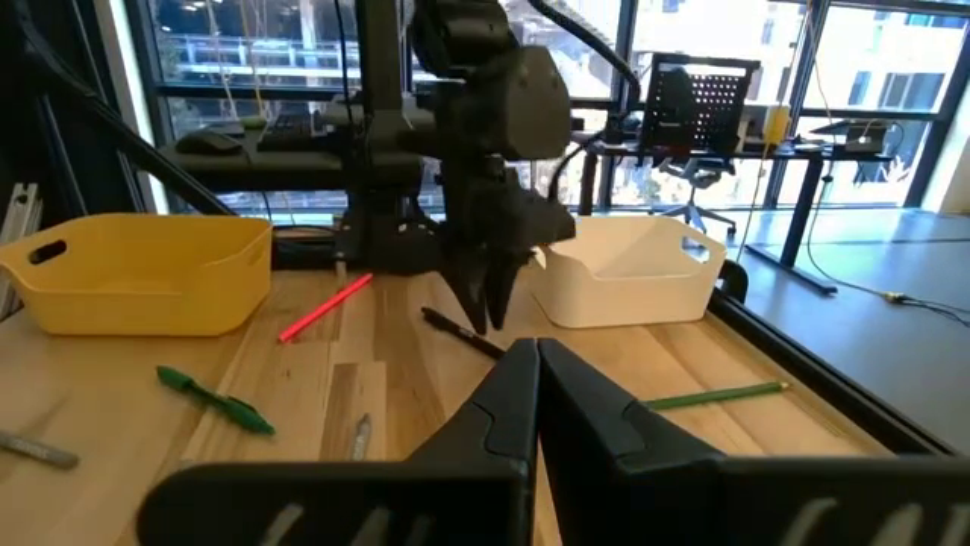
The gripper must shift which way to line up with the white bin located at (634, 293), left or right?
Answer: Should be right.
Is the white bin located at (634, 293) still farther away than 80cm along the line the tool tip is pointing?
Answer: No.
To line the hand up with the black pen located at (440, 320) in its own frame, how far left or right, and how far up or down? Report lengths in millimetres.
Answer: You'd move 66mm left and 164mm down.
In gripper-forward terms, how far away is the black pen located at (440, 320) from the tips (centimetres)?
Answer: Looks like 35.3cm.
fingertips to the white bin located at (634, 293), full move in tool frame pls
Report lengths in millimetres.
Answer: Go 131mm right, 138mm down and 364mm forward.
